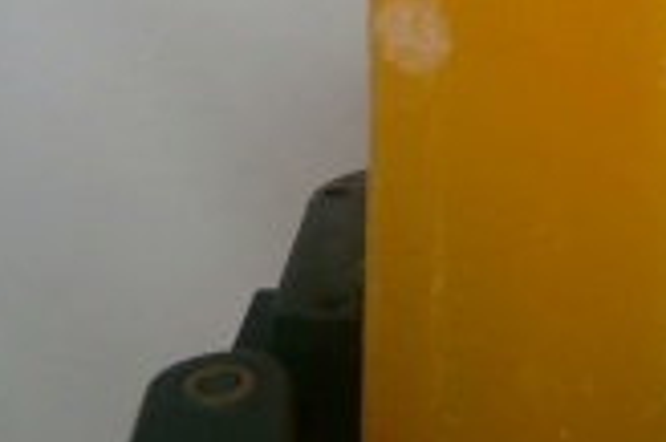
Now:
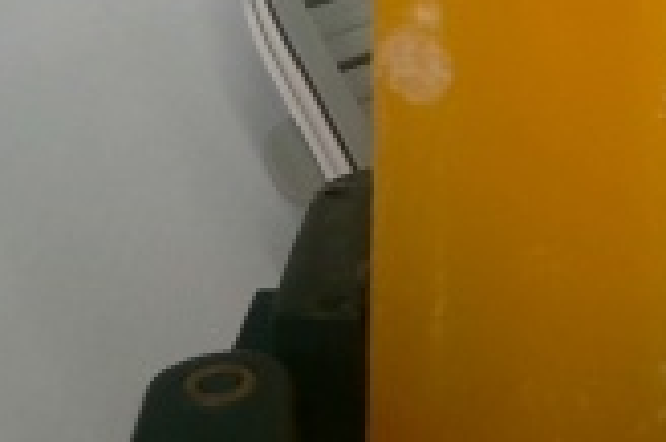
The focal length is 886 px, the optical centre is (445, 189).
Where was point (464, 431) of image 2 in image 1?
moved
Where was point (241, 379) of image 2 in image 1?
on the gripper
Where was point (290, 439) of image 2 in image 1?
on the gripper
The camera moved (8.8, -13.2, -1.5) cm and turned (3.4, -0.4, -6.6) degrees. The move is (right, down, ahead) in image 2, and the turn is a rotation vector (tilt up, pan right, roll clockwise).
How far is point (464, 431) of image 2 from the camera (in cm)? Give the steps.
In image 1: it moved, so can't triangulate
Depth by eye ≈ 7.2 cm
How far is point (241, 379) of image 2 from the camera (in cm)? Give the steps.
In image 1: it moves with the camera, so can't triangulate
Depth by eye ≈ 7.4 cm
